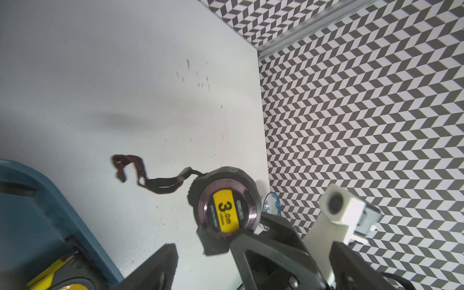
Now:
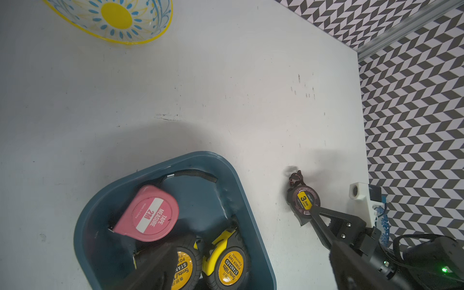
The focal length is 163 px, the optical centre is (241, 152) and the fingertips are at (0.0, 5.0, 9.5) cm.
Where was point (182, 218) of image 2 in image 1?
out of view
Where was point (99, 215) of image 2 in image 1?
out of view
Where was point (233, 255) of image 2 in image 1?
[70, 289]
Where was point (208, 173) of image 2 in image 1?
[15, 184]
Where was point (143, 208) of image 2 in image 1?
out of view
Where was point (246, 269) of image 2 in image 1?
out of view
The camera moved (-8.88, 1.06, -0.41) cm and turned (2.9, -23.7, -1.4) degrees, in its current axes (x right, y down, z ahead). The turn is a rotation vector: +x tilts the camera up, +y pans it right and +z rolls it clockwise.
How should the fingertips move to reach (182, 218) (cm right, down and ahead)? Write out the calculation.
Match in image 1: out of view, so can't triangulate
Estimated depth ~ 24.4 cm
Right of the camera ~ -9.0 cm
Down from the camera ~ 9.3 cm
From the fingertips = (right, down, depth) - fingertips = (-9.0, 9.3, 24.4) - (0.0, 5.0, 9.5) = (-9.0, 4.3, 14.9) cm
Between the fingers? no
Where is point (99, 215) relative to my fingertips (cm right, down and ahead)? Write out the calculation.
Match in image 1: out of view, so can't triangulate
Estimated depth ~ 16.8 cm
Right of the camera ~ -14.8 cm
Down from the camera ~ 6.1 cm
From the fingertips = (right, down, depth) - fingertips = (-14.8, 6.1, 16.8) - (0.0, 5.0, 9.5) = (-14.8, 1.1, 7.3) cm
Between the fingers? no
